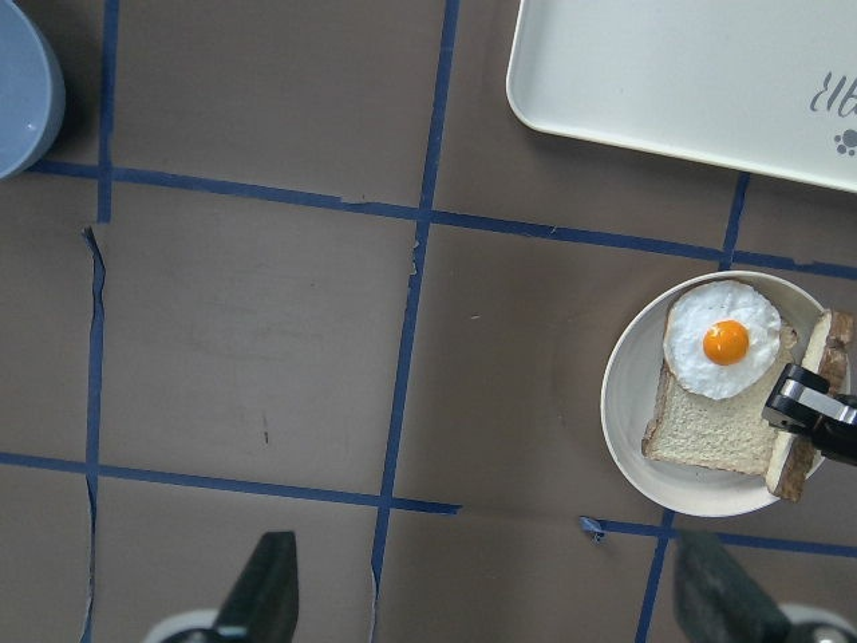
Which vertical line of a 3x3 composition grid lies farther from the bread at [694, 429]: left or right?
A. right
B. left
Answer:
B. left
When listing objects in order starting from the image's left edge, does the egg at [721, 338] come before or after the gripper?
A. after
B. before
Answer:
A. after
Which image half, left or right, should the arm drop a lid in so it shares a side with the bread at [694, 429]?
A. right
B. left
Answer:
A. right
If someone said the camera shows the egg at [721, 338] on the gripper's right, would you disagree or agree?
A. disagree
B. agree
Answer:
B. agree
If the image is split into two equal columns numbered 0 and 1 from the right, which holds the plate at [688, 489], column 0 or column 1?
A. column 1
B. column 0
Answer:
B. column 0
